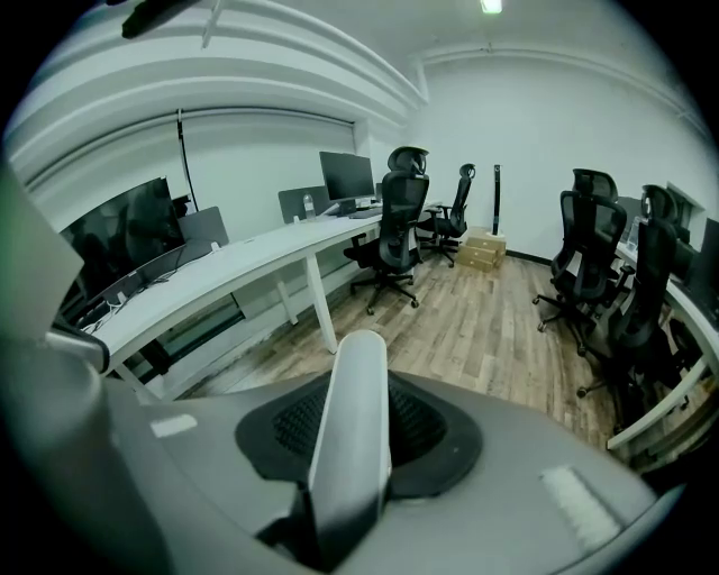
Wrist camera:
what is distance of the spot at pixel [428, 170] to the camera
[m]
2.13

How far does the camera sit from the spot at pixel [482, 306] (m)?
1.27

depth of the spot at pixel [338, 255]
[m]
2.00

